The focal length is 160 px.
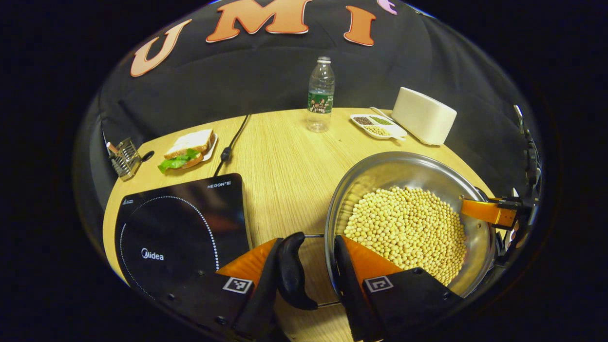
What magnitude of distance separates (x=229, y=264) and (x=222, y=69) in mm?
596

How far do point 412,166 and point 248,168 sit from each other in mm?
294

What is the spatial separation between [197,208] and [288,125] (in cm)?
36.8

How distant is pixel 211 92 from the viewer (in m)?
0.426

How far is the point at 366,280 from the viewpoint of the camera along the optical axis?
0.061 meters

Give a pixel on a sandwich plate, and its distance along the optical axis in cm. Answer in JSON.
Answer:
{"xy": [187, 149], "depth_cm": 26.8}

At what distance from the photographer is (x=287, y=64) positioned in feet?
1.404

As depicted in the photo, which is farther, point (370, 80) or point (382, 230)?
point (370, 80)

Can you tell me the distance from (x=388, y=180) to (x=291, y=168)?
0.574ft

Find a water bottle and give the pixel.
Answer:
(320,96)

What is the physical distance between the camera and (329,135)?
0.405 m

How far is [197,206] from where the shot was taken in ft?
0.526

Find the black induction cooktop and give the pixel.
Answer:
(175, 225)

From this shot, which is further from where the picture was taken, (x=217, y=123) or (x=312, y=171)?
(x=217, y=123)

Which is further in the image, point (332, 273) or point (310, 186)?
point (310, 186)

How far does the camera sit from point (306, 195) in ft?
0.813

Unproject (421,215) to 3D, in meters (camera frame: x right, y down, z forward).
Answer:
(0.181, 0.077, 0.182)

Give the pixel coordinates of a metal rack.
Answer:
[123,157]

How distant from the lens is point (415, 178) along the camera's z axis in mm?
214

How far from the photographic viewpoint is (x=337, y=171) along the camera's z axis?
0.295 m

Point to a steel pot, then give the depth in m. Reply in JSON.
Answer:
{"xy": [409, 166], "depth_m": 0.204}

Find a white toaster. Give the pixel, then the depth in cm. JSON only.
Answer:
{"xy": [424, 115], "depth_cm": 35.8}

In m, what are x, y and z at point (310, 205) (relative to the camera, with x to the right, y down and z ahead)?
(0.009, 0.059, 0.232)
